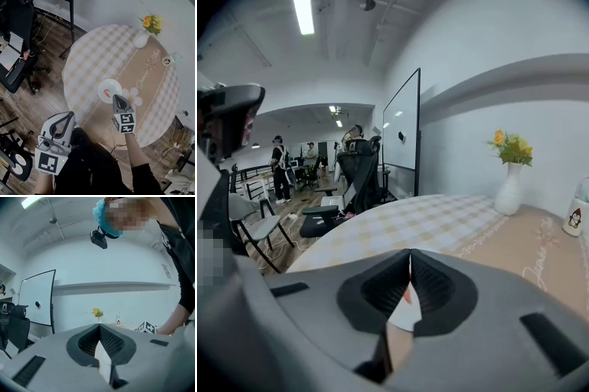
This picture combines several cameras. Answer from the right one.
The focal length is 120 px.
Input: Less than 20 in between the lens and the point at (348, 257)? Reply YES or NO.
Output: YES.
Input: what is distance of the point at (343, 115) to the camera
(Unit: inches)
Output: About 163.1 in.
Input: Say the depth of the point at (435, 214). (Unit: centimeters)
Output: About 39.8 cm.
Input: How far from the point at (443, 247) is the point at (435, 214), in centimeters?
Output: About 17.3 cm.
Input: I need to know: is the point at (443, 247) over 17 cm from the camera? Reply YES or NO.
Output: YES.
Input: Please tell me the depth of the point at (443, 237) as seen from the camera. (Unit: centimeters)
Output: About 27.3 cm.
